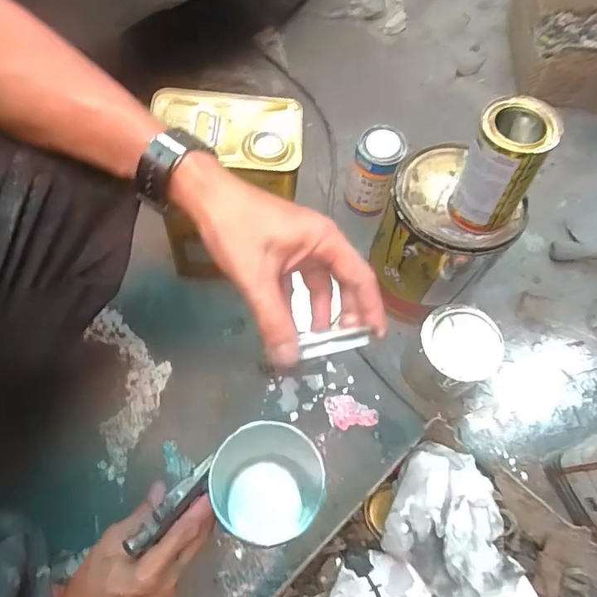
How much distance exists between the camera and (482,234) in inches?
21.27

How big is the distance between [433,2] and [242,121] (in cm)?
80.4

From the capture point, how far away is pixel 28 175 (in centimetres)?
34.7

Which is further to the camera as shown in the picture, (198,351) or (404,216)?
(198,351)

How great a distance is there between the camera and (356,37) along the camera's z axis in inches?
39.45

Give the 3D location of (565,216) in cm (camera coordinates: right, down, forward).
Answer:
(45.5, -14.0, 80.2)

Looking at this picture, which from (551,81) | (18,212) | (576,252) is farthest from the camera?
(551,81)

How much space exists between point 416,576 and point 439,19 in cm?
108.3

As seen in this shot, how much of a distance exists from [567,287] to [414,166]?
366mm

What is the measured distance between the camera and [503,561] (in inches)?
18.95

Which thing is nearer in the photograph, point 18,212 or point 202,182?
point 202,182

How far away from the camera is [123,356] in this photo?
26.01 inches

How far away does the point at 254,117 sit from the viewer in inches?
21.49

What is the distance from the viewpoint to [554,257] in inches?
29.56

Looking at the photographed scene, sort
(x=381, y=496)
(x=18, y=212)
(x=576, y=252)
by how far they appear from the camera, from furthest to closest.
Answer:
(x=576, y=252) → (x=381, y=496) → (x=18, y=212)

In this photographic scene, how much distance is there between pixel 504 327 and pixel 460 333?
16.0 centimetres

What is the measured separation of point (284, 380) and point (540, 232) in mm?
495

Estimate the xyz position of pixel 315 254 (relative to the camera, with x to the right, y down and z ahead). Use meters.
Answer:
(0.011, -0.029, 0.314)

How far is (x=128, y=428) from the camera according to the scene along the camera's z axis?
0.620 meters

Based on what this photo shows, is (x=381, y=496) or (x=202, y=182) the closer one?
(x=202, y=182)

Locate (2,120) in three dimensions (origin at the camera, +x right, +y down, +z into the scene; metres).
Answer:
(-0.191, -0.115, 0.306)

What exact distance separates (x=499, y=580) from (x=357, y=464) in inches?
7.93

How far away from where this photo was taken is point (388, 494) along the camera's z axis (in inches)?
21.57
